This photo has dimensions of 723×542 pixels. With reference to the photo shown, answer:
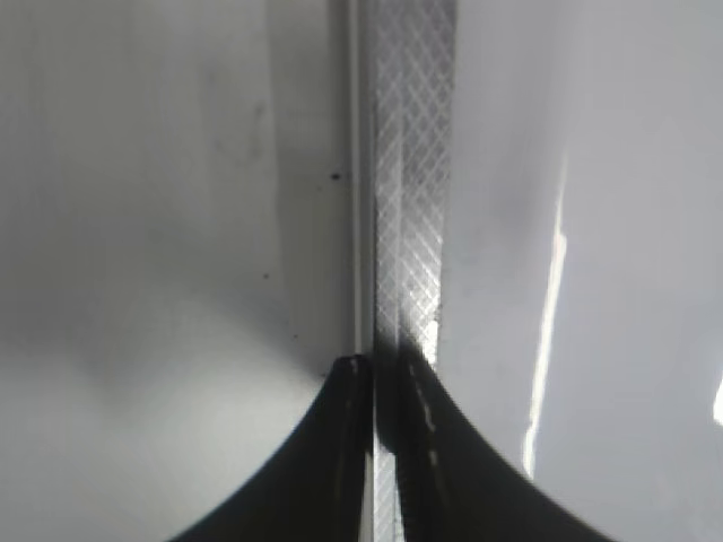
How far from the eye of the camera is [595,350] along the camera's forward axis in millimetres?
142

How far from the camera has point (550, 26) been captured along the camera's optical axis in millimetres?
107

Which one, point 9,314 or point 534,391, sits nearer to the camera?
point 9,314

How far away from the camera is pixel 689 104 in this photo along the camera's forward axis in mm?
122

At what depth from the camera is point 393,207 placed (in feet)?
0.344

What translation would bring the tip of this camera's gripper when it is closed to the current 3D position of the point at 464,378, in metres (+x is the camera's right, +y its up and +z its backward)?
(0.023, 0.001, -0.015)

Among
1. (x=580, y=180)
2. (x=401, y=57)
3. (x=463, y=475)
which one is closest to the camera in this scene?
(x=463, y=475)

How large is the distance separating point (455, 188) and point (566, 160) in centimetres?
2.5

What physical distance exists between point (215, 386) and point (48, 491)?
0.042 metres

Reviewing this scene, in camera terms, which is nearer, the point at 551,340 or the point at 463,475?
the point at 463,475

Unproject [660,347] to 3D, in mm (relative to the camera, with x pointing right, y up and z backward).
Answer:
(78, -25, -146)

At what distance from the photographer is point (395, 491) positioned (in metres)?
0.122

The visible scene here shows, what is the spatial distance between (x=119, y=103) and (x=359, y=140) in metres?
0.045

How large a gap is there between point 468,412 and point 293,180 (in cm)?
7.5

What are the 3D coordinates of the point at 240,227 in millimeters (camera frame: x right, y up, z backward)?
(-25, 5, -114)

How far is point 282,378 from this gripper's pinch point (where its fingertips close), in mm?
24

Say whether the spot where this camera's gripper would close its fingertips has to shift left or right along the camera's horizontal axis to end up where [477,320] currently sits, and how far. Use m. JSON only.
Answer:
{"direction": "right", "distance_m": 0.025}

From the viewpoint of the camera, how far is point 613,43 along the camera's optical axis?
0.112 metres

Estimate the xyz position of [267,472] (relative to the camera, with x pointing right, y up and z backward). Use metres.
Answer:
(-0.013, -0.030, -0.076)

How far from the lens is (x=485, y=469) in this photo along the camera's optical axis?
0.077 m

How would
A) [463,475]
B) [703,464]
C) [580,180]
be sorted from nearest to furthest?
[463,475] < [580,180] < [703,464]

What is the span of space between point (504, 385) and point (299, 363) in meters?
0.051

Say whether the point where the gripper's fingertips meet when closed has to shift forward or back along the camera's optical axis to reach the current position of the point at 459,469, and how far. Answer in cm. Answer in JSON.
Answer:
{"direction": "back", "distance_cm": 4.4}

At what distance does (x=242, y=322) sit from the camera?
0.409 feet

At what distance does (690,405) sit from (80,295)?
160mm

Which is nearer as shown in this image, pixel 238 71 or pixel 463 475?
pixel 463 475

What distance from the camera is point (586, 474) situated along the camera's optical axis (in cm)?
15.9
